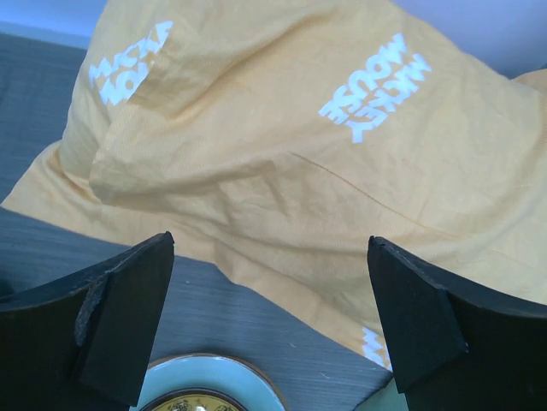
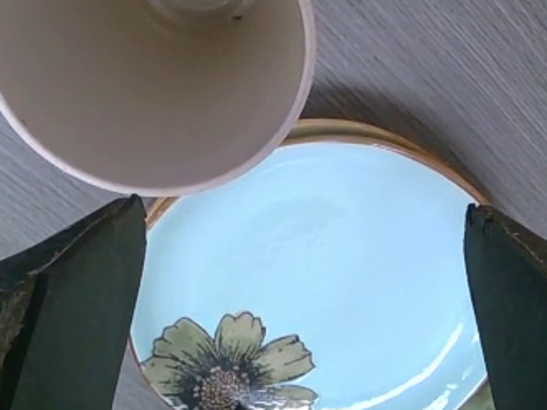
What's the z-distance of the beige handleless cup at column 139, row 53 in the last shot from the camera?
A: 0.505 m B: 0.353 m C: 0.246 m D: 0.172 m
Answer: C: 0.246 m
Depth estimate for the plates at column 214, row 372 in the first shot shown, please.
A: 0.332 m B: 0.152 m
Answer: A: 0.332 m
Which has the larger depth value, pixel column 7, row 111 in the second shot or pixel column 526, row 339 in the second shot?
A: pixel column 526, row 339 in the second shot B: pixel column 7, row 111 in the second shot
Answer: B: pixel column 7, row 111 in the second shot
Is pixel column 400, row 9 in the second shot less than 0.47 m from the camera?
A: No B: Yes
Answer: B: Yes
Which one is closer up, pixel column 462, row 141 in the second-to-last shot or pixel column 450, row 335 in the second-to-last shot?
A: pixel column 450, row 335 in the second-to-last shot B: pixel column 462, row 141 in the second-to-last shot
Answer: A: pixel column 450, row 335 in the second-to-last shot
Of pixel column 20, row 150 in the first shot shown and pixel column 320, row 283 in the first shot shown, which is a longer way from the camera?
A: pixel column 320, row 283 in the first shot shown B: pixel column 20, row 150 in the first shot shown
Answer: B: pixel column 20, row 150 in the first shot shown
